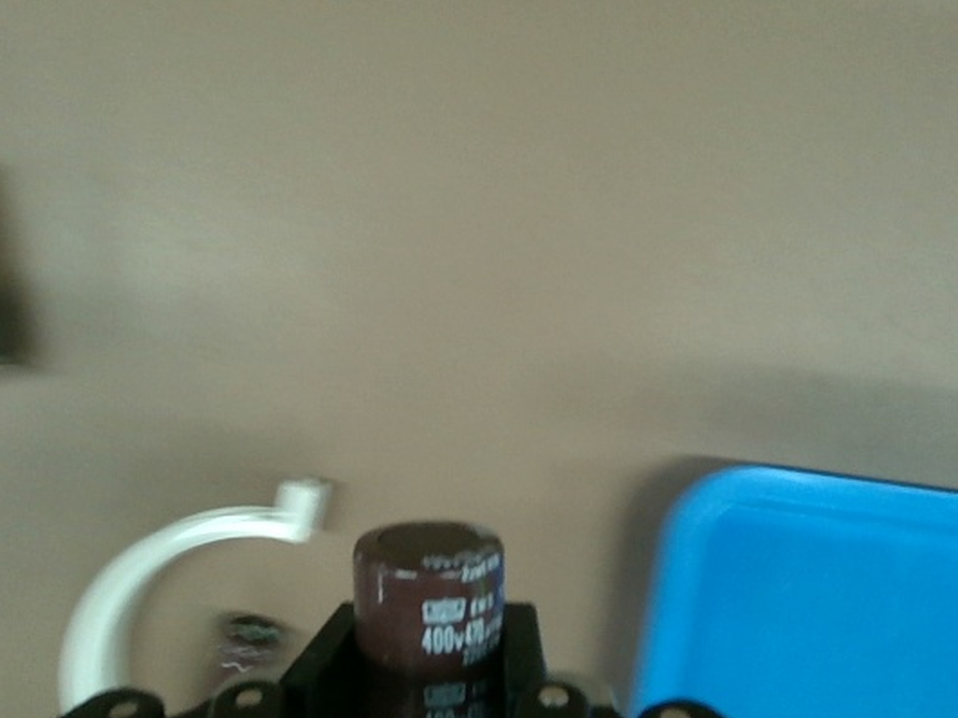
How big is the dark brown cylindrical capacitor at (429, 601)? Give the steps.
Actual size ≈ 3.0 cm
Opposite edges: (429, 522), (429, 675)
Size in pixels = 675 − 522 = 153 px
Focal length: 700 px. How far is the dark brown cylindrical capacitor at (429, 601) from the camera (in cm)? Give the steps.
Depth = focal length × actual size ÷ size in pixels = 700 × 3.0 ÷ 153 = 13.7 cm
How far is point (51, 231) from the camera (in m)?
0.321
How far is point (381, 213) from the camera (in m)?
0.319
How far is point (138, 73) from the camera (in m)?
0.313
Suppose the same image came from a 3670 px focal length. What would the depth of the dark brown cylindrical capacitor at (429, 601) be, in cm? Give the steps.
Depth = focal length × actual size ÷ size in pixels = 3670 × 3.0 ÷ 153 = 72.0 cm
